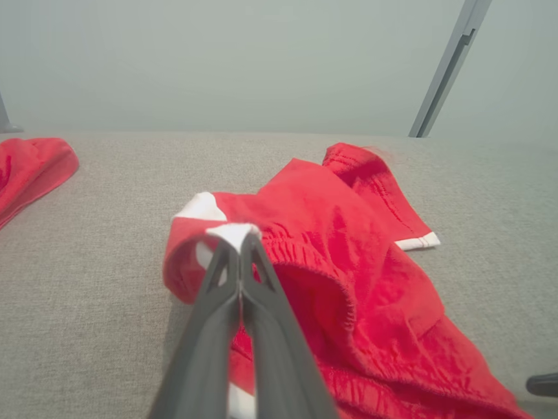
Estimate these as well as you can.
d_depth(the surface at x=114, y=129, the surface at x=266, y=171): 32.1 cm
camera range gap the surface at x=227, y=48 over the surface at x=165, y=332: 43.8 cm
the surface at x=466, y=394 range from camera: 16.8 cm
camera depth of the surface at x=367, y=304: 19.5 cm
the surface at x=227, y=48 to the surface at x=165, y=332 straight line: 59.2 cm
